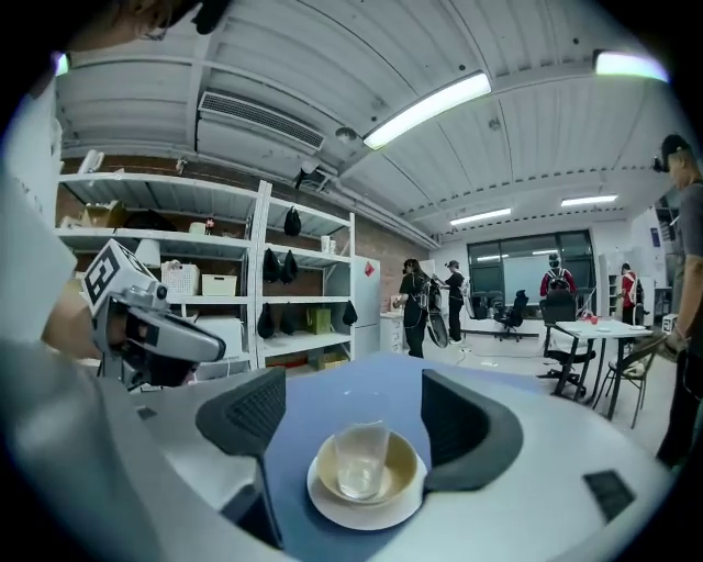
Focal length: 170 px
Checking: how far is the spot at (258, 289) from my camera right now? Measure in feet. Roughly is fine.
4
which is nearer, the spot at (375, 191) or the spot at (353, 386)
spot at (353, 386)
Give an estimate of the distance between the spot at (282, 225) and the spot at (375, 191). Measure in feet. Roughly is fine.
6
